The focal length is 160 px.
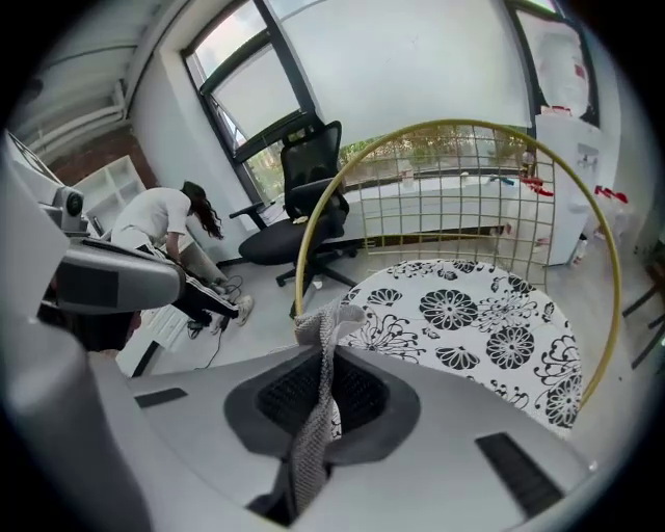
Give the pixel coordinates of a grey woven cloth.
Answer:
[311,416]

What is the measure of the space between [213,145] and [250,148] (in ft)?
1.25

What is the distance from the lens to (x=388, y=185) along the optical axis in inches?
41.76

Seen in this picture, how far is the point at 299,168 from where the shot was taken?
950mm

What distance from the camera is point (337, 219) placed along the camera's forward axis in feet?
2.23

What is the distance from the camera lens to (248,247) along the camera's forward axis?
0.76 m

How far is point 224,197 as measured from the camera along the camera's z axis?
124.9 cm

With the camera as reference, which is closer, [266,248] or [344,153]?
[266,248]

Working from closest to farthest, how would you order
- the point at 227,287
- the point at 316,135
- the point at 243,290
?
the point at 316,135 → the point at 243,290 → the point at 227,287

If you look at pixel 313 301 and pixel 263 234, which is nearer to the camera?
pixel 263 234

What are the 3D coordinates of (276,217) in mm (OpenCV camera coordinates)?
(-432, -435, 1245)

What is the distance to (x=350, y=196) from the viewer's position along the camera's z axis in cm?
110.7

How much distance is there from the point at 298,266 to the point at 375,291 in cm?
14.8

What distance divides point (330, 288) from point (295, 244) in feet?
1.59

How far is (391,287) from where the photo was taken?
0.937 ft

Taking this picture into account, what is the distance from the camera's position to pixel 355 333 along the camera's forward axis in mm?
237

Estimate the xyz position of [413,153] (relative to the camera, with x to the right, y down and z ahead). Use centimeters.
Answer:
(64.5, -88.9, 95.0)

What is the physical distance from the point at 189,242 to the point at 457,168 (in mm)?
2504
